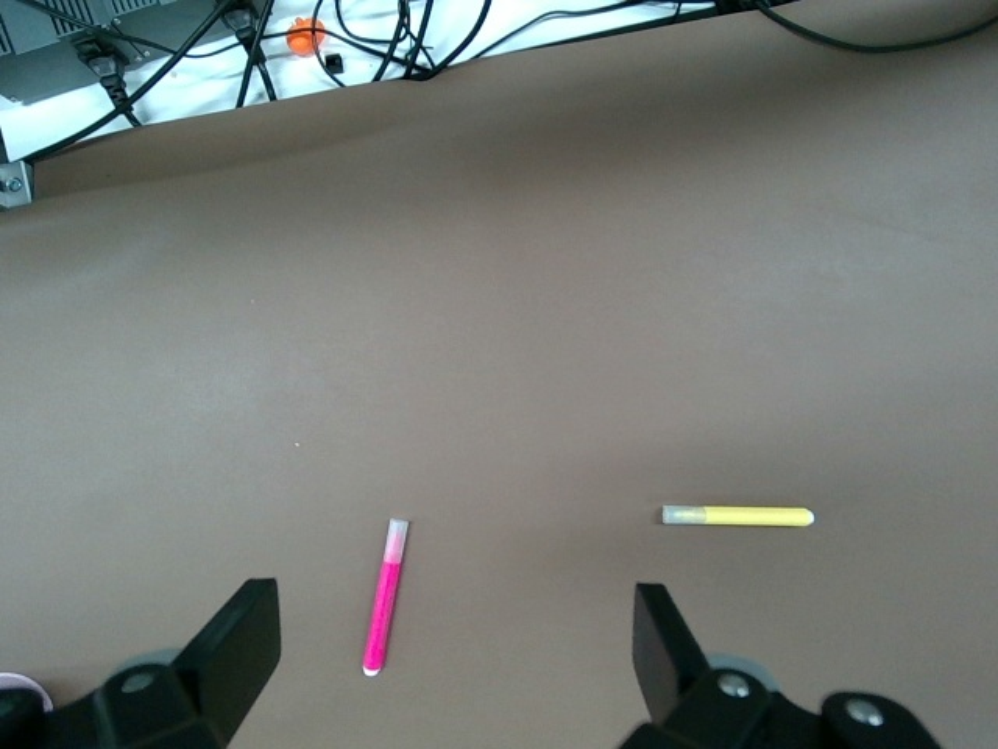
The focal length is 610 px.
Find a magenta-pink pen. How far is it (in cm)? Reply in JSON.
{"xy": [376, 648], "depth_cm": 51.5}
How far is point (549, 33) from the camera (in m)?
0.56
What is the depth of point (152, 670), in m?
0.11
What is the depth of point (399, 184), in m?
0.55
